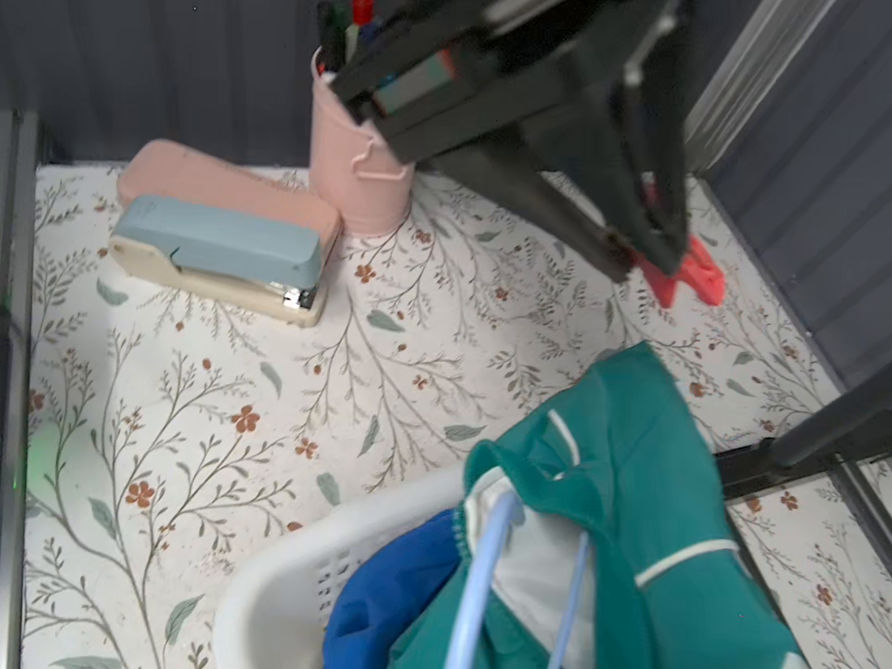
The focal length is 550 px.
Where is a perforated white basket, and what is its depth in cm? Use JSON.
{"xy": [274, 614], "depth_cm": 24.4}
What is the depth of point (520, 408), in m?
0.45
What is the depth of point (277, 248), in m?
0.38
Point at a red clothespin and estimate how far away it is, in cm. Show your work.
Position in the image: (701, 275)
Edge pixels: (651, 291), (716, 265)
Size in the image = √((716 − 651)² + (291 − 265)²) = 70 px
Physical size ≈ 2.5 cm
Depth = focal length × physical size / size in the image = 550 × 2.5 / 70 = 19.6 cm
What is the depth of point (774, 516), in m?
0.46
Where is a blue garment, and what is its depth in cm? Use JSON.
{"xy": [393, 586], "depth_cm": 24.6}
